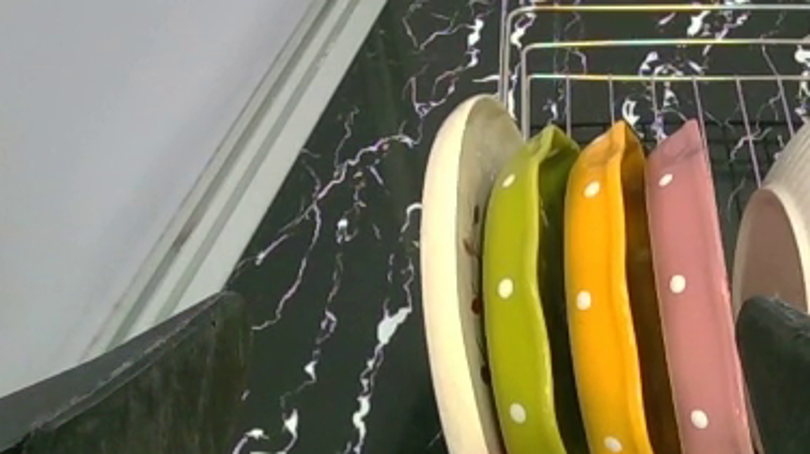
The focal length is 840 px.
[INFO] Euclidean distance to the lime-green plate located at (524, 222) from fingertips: 0.162 m
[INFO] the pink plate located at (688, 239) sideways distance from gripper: right 0.066 m
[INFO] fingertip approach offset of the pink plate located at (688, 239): 0.110 m
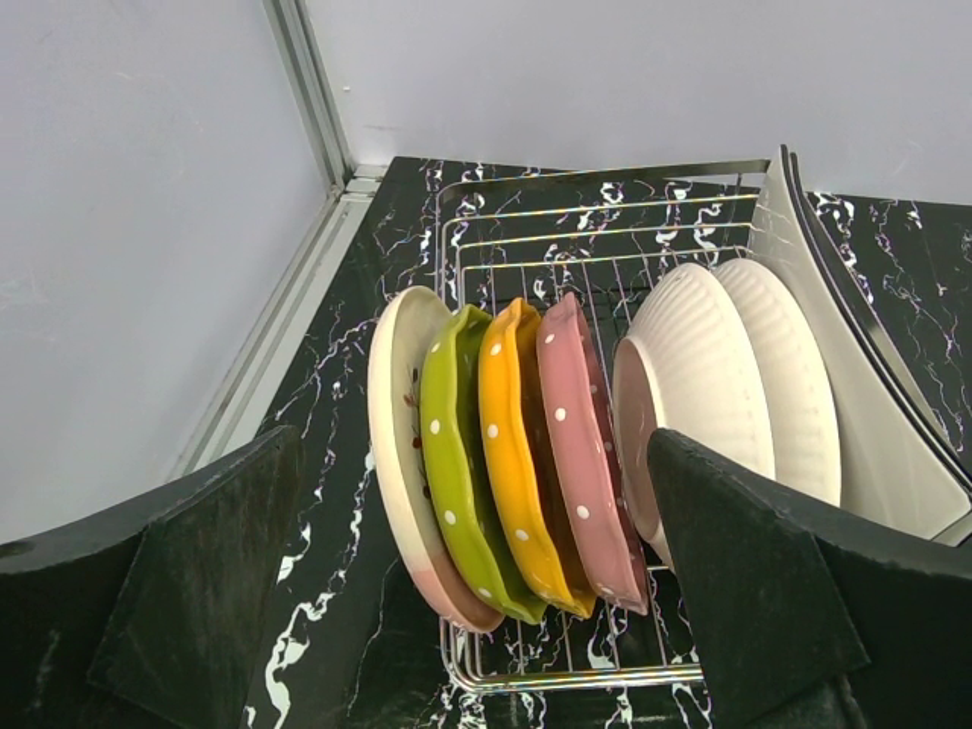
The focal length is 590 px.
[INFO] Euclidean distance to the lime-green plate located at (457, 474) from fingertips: 0.136 m
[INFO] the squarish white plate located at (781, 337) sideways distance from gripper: right 0.140 m
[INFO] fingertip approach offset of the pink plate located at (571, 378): 0.104 m
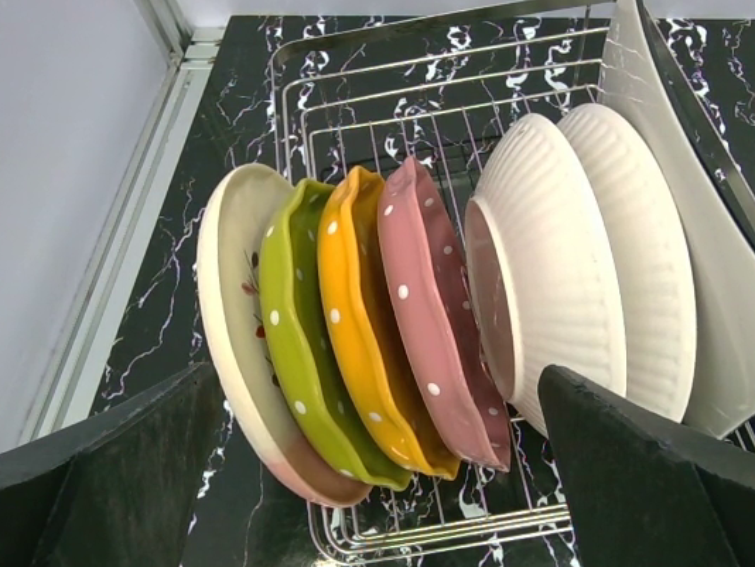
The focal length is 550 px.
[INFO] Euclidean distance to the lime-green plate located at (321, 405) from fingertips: 0.113 m
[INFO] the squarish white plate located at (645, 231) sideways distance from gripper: right 0.112 m
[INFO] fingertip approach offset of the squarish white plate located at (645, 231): 0.099 m
